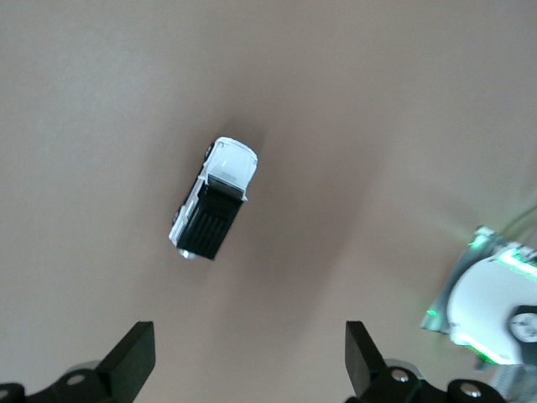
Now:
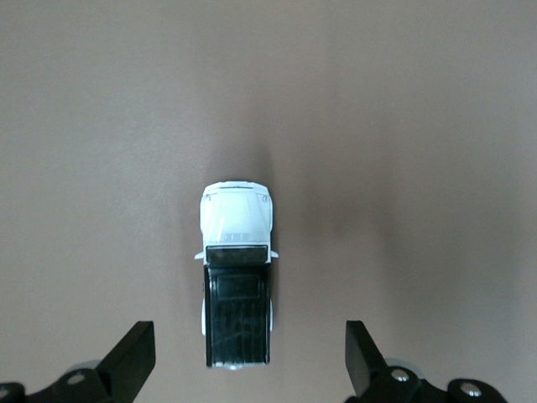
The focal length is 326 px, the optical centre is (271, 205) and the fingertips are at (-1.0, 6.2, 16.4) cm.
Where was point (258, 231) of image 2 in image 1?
[241, 179]
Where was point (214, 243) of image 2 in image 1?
[213, 173]
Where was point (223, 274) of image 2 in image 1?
[214, 194]
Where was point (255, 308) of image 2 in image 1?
[222, 223]
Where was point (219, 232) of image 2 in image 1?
[219, 168]
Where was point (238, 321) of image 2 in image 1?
[209, 226]
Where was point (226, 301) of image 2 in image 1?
[208, 211]
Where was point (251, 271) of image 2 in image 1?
[230, 200]
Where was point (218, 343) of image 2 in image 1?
[190, 235]
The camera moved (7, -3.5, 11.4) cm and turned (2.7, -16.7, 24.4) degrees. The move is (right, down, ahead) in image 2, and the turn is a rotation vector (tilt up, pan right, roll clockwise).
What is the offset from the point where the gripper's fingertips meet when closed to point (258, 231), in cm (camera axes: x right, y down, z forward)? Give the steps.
In image 1: (241, 179)
Lens distortion: small
Corrected for the turn = (241, 179) rotated by (-2.7, 16.7, -24.4) degrees = (329, 188)
Disparity in x = 329 - 258 = 71 px
Pixels from centre = 329 - 271 = 58 px
Depth = (focal length * move right - pixels from centre * move ahead) / disparity = (326 * 7 - 58 * 11.4) / 71 = (2282 - 661.2) / 71 = 1620.8 / 71 = 22.8 cm
Right of the camera = (x - centre x) * depth / focal length = (258 - 271) * 22.8 / 326 = -0.9 cm
Down from the camera = (y - centre y) * depth / focal length = (231 - 205) * 22.8 / 326 = 1.8 cm
Offset = (right, down, depth) - fingertips = (-0.9, 1.8, 22.8) - (-1.0, 6.2, 16.4) = (0.1, -4.4, 6.4) cm
Is that point where the fingertips would close? no
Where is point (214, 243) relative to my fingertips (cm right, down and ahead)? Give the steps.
In image 1: (213, 173)
Lens distortion: small
Corrected for the turn = (213, 173) rotated by (-2.7, 16.7, -24.4) degrees = (301, 195)
Disparity in x = 301 - 214 = 87 px
Pixels from centre = 301 - 271 = 30 px
Depth = (focal length * move right - pixels from centre * move ahead) / disparity = (326 * 7 - 30 * 11.4) / 87 = (2282 - 342) / 87 = 1940 / 87 = 22.3 cm
Right of the camera = (x - centre x) * depth / focal length = (214 - 271) * 22.3 / 326 = -3.9 cm
Down from the camera = (y - centre y) * depth / focal length = (243 - 205) * 22.3 / 326 = 2.6 cm
Offset = (right, down, depth) - fingertips = (-3.9, 2.6, 22.3) - (-1.0, 6.2, 16.4) = (-2.9, -3.6, 5.9) cm
Is that point where the fingertips would close? no
